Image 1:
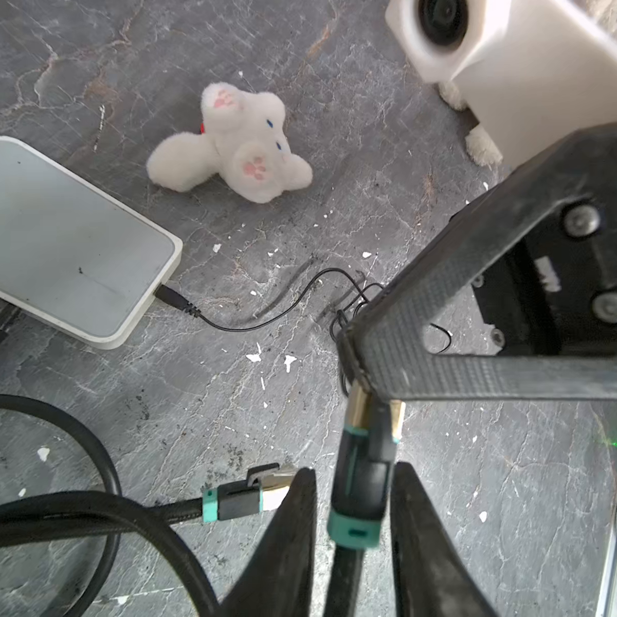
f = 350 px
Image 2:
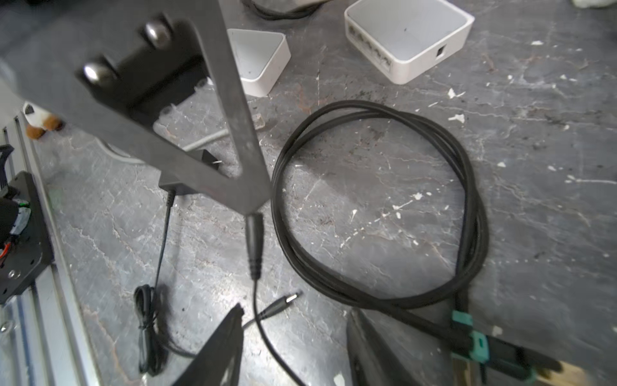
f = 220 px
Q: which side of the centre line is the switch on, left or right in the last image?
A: Right
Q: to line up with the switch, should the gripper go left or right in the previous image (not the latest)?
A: Left
